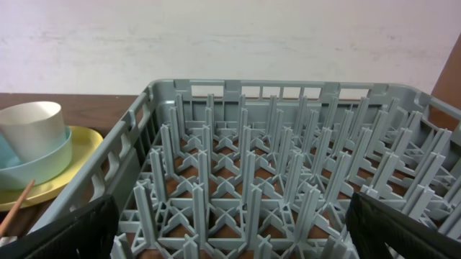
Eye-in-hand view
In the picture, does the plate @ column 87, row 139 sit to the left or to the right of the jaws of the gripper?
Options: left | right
left
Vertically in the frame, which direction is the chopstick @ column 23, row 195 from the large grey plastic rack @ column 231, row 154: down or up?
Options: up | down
down
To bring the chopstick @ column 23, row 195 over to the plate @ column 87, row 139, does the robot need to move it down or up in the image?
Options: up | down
up
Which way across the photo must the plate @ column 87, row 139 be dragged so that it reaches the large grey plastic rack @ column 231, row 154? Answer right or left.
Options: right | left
right
